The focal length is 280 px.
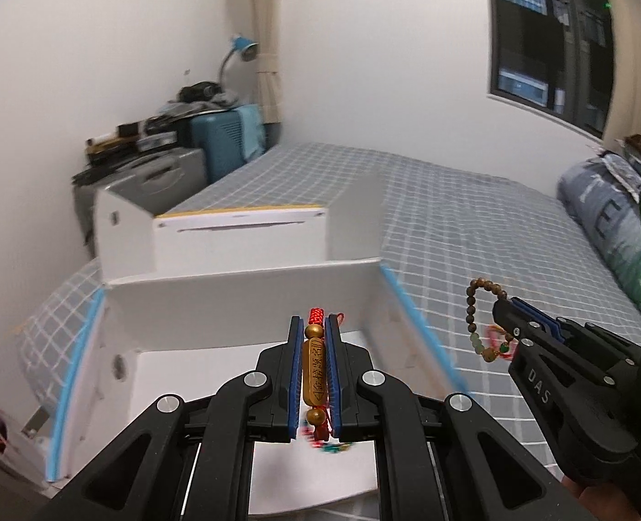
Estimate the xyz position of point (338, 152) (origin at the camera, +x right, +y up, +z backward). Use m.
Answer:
(0.082, 0.478, -1.184)

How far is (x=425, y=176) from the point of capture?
3.463 feet

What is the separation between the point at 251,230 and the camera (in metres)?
0.520

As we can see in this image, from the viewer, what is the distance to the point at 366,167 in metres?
1.081

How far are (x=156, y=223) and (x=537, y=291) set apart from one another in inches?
33.03

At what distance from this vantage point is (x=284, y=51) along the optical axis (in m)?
1.070

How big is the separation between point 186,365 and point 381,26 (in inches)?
54.48

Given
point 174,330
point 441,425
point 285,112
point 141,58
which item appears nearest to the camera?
point 441,425

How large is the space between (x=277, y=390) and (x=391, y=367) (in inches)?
10.78

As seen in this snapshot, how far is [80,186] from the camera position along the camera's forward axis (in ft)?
1.920

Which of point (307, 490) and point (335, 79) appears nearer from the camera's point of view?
point (307, 490)

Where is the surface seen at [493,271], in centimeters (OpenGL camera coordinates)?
(40.9, -2.5, -57.4)

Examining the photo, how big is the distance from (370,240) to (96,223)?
0.348 meters

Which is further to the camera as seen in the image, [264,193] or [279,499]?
[264,193]

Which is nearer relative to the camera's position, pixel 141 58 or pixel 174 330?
pixel 174 330

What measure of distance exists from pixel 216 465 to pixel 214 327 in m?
0.305

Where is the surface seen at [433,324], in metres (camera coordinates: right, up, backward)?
(0.179, -0.101, -0.414)

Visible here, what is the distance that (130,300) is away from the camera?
0.270 m

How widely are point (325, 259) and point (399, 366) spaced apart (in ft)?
0.965

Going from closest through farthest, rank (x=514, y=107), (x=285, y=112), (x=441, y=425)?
(x=441, y=425), (x=514, y=107), (x=285, y=112)

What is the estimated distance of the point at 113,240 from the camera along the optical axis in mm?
292

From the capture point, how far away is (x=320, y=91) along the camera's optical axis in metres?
1.148

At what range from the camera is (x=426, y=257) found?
0.608 m
